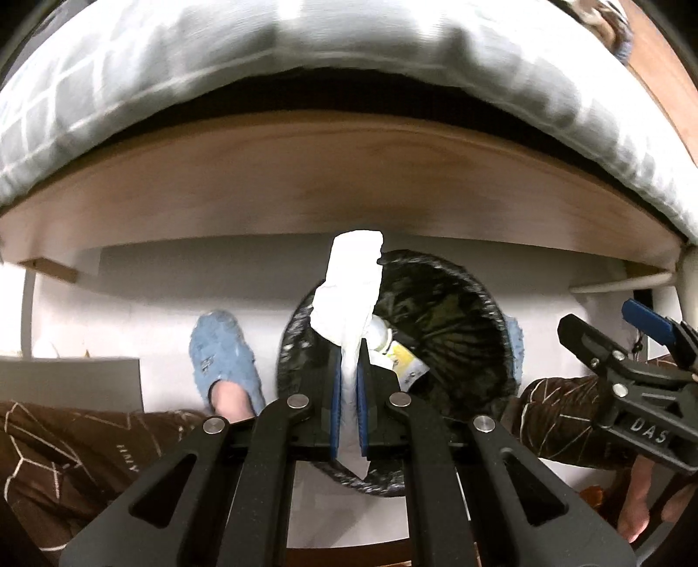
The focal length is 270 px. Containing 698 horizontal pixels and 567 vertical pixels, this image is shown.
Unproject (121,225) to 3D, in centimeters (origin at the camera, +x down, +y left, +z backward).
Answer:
(-6.9, 25.4, -21.9)

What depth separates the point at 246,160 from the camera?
0.523 ft

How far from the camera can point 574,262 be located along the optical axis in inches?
24.30

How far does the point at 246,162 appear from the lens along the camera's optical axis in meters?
0.161

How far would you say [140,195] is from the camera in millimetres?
173

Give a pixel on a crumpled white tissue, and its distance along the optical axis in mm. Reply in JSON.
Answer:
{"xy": [349, 284], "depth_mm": 118}

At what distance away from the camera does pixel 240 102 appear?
0.392 feet

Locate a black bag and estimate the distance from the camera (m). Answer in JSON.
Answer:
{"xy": [462, 322], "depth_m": 0.347}

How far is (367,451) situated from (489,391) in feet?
1.007

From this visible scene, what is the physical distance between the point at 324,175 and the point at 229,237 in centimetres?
41.0

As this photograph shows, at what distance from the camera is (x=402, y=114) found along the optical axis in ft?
0.437

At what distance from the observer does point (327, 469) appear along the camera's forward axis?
0.793ft

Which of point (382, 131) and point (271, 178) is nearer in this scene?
point (382, 131)

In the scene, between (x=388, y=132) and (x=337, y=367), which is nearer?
(x=337, y=367)

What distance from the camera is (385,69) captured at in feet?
0.255

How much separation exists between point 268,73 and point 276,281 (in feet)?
1.513

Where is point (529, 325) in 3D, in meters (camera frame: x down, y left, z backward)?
(0.097, -0.464, -0.563)

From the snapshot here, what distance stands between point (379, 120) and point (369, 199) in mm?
89

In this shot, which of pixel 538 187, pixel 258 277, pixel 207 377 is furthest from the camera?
pixel 258 277
